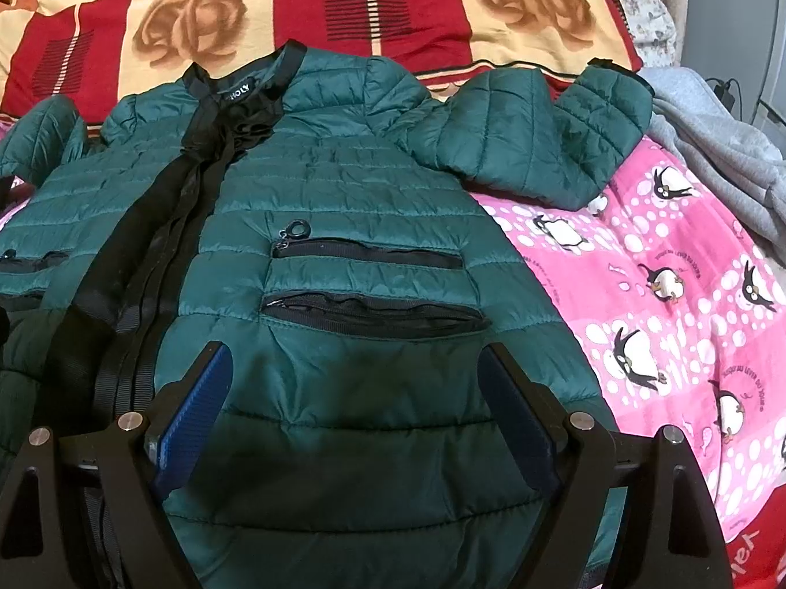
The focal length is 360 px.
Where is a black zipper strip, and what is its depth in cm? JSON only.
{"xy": [332, 312], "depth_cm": 17.1}
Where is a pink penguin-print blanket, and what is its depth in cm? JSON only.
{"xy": [624, 297], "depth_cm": 21.1}
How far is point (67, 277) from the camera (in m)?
0.171
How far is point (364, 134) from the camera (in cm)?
39.6
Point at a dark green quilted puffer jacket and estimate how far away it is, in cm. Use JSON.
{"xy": [357, 463], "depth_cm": 11.7}
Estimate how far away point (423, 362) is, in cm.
15.1
